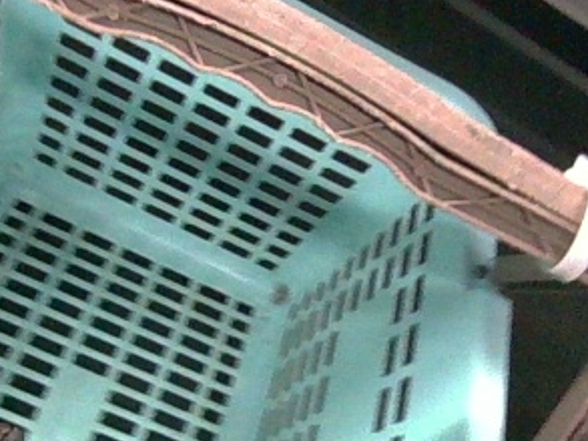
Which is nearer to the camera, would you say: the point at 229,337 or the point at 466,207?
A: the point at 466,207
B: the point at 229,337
A
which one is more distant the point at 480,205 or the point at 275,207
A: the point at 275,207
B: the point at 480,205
A
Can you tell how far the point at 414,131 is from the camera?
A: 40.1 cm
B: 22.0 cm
B
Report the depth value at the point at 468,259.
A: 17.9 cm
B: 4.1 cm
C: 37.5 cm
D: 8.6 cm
C
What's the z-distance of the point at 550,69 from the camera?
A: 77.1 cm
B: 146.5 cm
A
